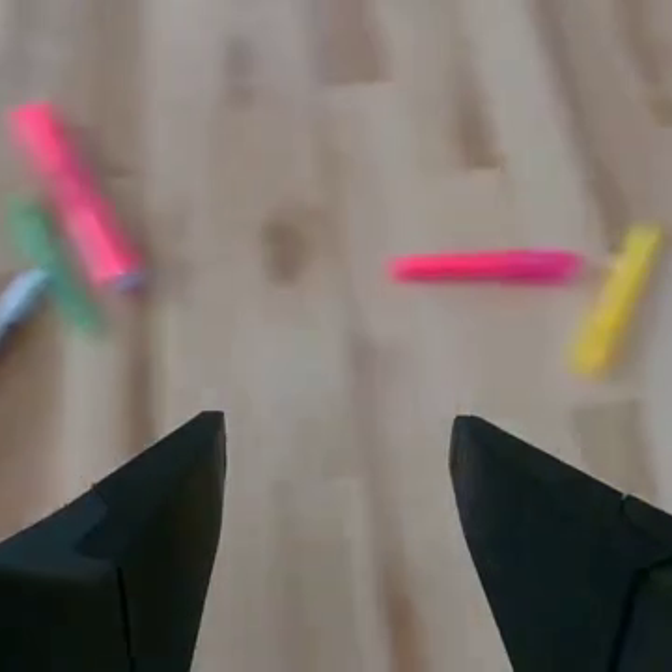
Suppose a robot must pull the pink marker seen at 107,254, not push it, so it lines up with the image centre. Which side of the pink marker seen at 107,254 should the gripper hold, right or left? right
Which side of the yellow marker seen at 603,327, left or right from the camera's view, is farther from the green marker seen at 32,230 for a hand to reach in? right
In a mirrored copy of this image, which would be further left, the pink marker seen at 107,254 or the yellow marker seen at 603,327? the yellow marker
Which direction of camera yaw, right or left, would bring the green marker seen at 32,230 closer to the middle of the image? left
